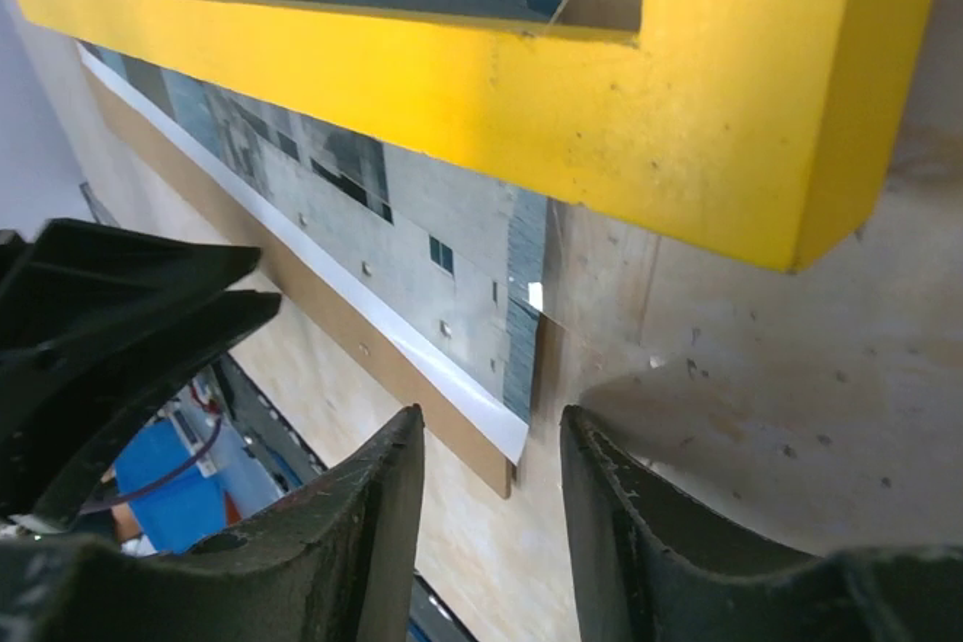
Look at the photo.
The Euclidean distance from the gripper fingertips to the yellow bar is 99 millimetres.
